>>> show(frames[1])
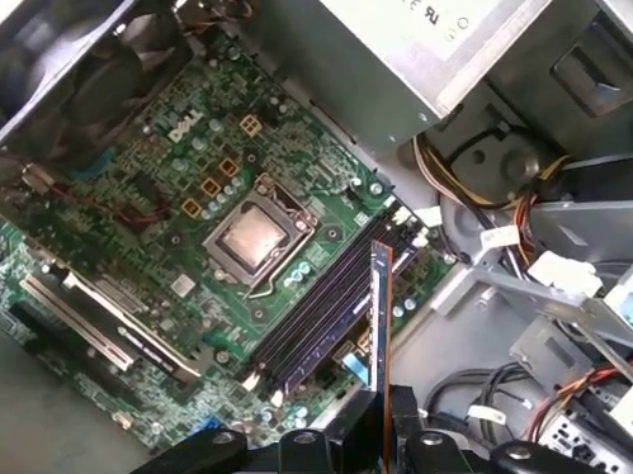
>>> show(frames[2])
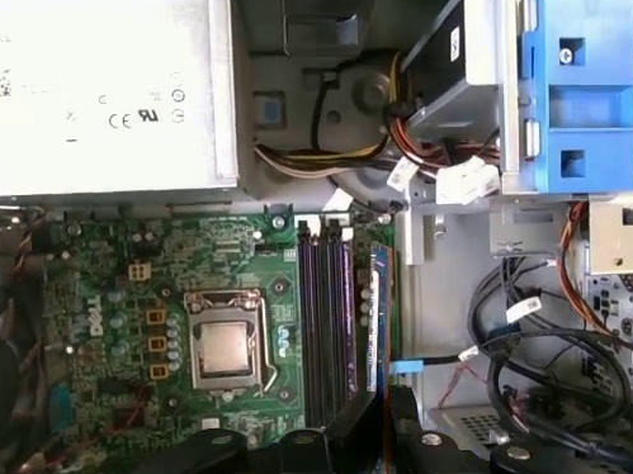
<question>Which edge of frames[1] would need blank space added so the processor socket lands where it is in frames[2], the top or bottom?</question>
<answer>top</answer>
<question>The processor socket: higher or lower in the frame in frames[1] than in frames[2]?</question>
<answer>higher</answer>
